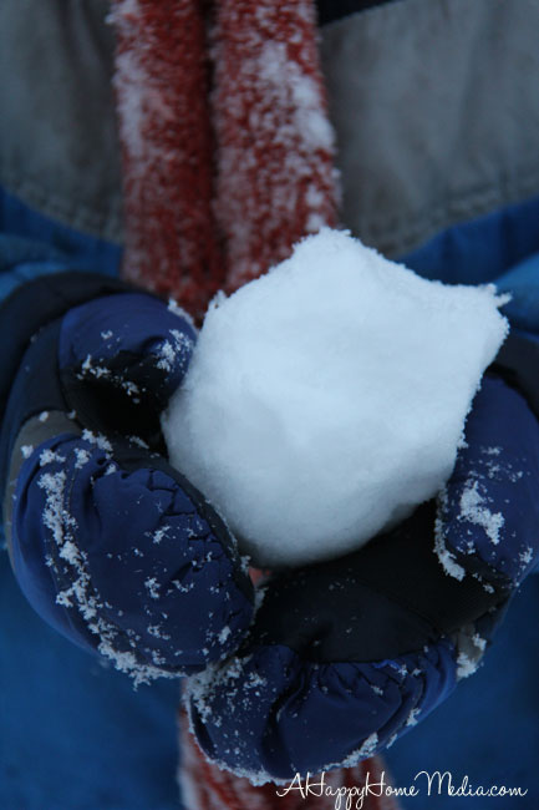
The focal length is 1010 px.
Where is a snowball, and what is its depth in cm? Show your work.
Pixel: (330, 396)
Edge pixels: (218, 509), (492, 287)
Size in the image = √((492 - 218)² + (509 - 287)²) = 353 px
Real size ≈ 11.0 cm
Distance from the camera = focal length · real size / size in the image = 1010 · 11.0 / 353 = 31.5 cm
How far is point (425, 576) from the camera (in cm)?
32.3
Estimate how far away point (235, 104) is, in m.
0.413
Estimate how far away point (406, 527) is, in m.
0.331
